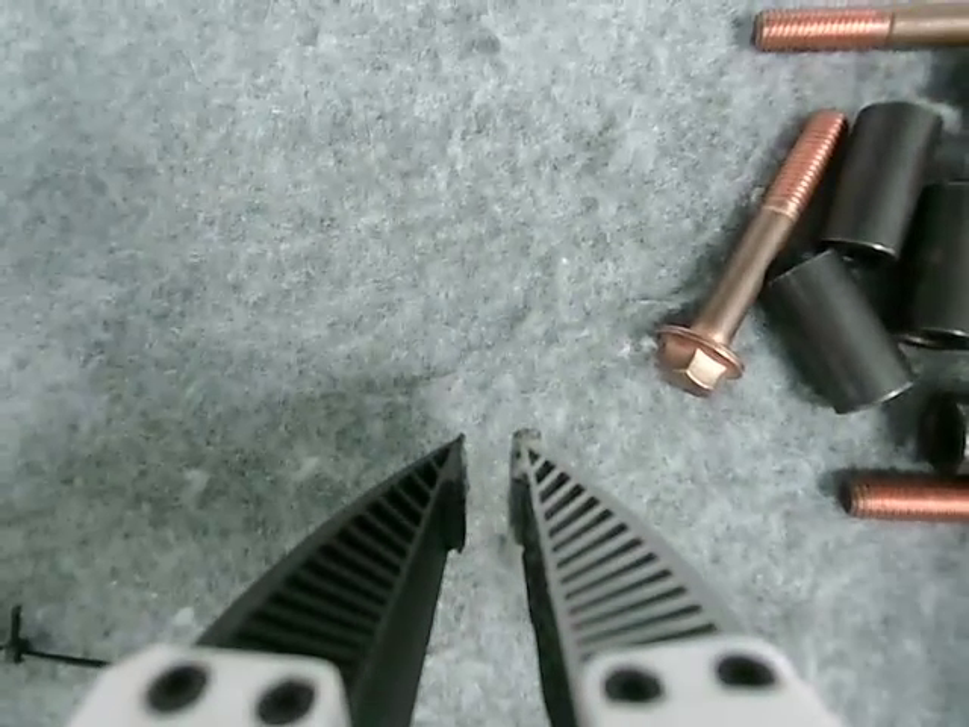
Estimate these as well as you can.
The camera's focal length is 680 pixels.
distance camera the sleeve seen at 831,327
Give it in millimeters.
The sleeve seen at 831,327 sits 148 millimeters from the camera.

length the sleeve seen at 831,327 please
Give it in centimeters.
At its longest, the sleeve seen at 831,327 measures roughly 3.4 centimeters.

